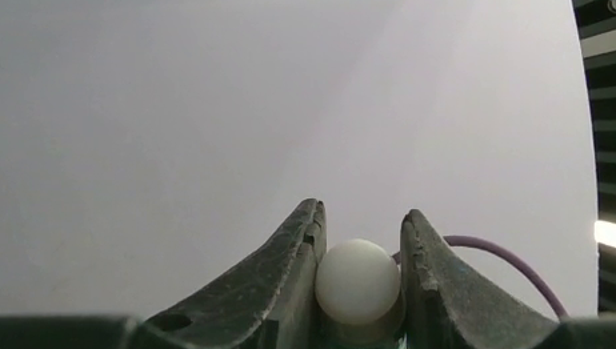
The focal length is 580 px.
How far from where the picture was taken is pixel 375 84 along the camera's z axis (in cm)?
79.3

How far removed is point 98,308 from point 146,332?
821 millimetres

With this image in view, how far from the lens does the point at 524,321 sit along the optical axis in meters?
0.075

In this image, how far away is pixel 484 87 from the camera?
0.796m

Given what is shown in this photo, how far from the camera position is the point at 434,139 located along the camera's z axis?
79.7 centimetres

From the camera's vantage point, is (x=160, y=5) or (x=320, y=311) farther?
(x=160, y=5)

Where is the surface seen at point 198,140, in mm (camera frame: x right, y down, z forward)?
(-145, -47, 793)

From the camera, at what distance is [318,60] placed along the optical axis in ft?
2.594

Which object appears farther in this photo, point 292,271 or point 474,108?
point 474,108

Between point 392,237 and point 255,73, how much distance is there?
0.295 m

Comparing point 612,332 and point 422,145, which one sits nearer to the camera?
point 612,332

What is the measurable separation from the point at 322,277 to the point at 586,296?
0.805 meters

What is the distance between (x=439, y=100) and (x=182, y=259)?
0.414 m

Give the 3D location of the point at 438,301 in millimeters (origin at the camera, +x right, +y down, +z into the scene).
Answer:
(19, 18, 83)

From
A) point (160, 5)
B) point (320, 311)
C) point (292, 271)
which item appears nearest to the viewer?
point (292, 271)

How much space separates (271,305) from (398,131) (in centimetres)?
72.8

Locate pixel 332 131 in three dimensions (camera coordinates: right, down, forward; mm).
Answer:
(36, -60, 793)

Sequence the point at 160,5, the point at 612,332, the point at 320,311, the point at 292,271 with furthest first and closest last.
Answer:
1. the point at 160,5
2. the point at 320,311
3. the point at 292,271
4. the point at 612,332

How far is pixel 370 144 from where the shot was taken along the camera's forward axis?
795mm

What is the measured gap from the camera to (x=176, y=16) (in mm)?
788

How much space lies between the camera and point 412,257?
0.111 metres

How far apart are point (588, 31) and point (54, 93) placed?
2.503 metres

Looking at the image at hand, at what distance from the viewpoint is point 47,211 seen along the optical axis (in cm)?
79.1
